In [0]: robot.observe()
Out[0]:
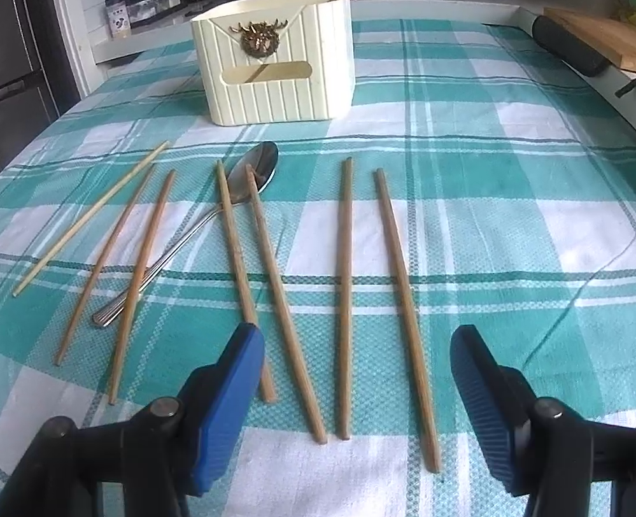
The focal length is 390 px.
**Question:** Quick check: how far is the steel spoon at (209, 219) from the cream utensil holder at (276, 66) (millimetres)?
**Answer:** 179 millimeters.

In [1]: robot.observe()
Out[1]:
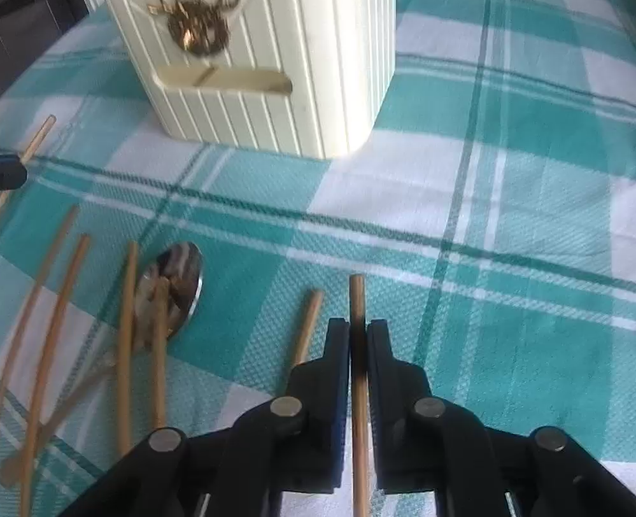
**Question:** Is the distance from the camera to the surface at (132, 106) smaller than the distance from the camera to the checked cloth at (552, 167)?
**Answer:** No.

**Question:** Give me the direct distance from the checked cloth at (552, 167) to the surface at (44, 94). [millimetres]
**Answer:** 522 millimeters.

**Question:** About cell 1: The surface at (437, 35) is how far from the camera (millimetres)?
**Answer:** 294 millimeters.

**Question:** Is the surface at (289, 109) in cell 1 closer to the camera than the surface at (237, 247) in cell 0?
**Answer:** Yes.

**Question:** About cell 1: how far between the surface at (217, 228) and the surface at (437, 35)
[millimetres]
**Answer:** 252 millimeters.

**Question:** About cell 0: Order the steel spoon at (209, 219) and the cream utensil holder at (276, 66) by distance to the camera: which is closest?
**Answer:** The steel spoon.

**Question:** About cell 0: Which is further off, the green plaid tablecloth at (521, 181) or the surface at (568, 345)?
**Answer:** The green plaid tablecloth at (521, 181).

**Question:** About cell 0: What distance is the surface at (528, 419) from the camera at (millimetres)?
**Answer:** 70 millimeters.

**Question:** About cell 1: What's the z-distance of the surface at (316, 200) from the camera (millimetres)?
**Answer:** 222 millimeters.

